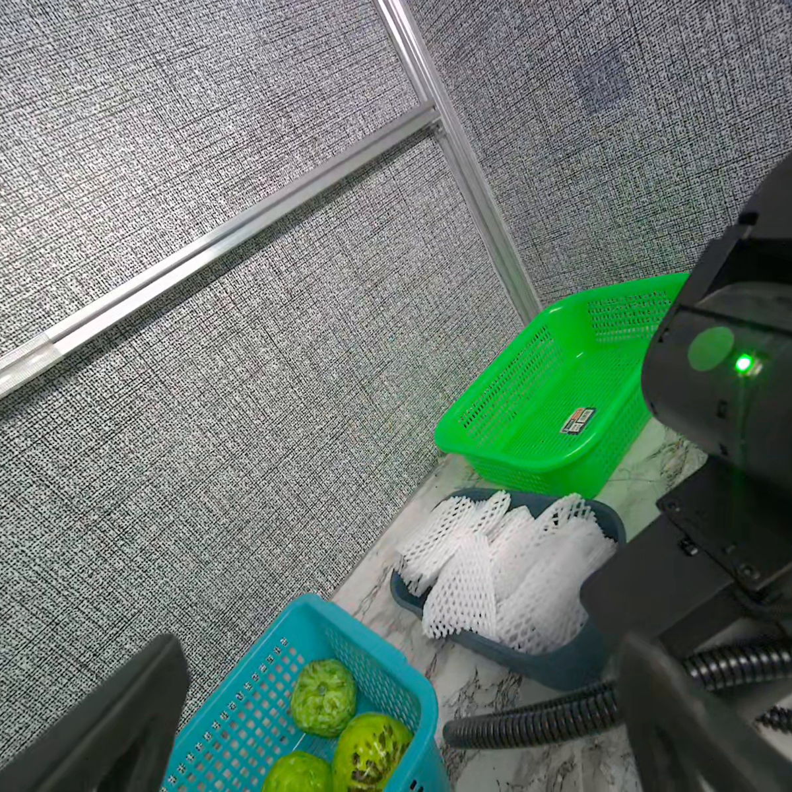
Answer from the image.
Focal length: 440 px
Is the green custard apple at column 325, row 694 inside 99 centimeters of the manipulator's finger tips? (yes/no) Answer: yes
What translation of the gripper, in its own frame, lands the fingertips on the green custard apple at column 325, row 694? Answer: Move the gripper 2.5 inches to the left, 13.7 inches down and 8.1 inches forward.
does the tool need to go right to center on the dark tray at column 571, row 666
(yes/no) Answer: yes
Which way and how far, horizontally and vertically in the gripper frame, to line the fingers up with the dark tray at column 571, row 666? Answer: The sideways and vertical offset from the gripper's axis to the dark tray at column 571, row 666 is 5.5 inches to the right and 9.4 inches down.
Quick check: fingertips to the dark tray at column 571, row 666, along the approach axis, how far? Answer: The dark tray at column 571, row 666: 6.2 inches.
